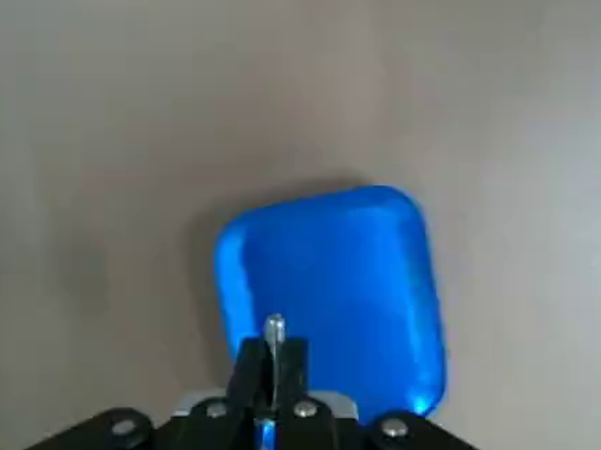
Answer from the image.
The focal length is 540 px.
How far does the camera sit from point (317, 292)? approx. 220 millimeters
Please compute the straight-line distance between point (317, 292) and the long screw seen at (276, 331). approx. 66 millimeters
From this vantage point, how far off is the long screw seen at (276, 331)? approx. 156 millimeters
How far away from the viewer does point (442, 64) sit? approx. 230 millimeters
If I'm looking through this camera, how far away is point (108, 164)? approx. 217 millimeters
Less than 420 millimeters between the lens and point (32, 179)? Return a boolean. true
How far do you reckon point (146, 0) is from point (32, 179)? approx. 84 millimeters
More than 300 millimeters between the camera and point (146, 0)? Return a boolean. false
